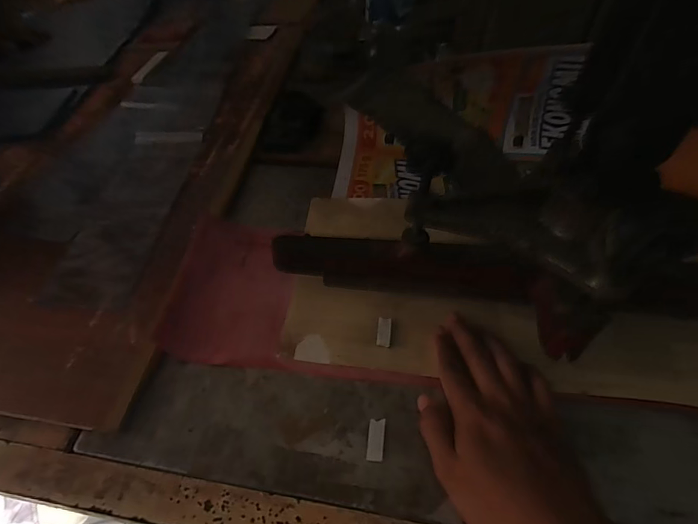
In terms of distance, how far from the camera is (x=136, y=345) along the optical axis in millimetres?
366

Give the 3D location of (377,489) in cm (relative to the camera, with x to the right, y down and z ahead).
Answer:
(1.9, 16.5, 31.0)

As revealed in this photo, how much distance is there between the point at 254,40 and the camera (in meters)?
0.853

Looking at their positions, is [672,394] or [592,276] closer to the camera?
[592,276]

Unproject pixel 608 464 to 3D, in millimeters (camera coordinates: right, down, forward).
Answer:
(186, 147, 329)

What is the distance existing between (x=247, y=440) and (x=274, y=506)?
0.170 ft

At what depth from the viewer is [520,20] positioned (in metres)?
0.474

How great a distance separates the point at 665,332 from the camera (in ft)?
1.320

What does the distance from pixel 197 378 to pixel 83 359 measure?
109mm

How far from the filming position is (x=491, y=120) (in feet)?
1.864

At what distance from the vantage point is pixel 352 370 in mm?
371

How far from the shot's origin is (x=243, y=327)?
1.303 ft

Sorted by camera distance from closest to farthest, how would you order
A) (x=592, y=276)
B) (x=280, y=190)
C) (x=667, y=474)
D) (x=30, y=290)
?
1. (x=592, y=276)
2. (x=667, y=474)
3. (x=30, y=290)
4. (x=280, y=190)

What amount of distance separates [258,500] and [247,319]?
15.8cm

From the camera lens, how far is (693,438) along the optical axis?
1.133 feet

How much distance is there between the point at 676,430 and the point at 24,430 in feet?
1.712

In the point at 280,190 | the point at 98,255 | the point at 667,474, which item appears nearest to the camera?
the point at 667,474

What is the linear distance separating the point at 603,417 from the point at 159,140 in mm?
603

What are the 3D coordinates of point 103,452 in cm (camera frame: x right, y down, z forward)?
(-19.8, 15.3, 31.7)

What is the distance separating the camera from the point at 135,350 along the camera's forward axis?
0.363 meters

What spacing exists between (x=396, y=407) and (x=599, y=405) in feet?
0.526

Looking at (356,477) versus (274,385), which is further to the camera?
(274,385)

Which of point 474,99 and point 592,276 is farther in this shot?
point 474,99
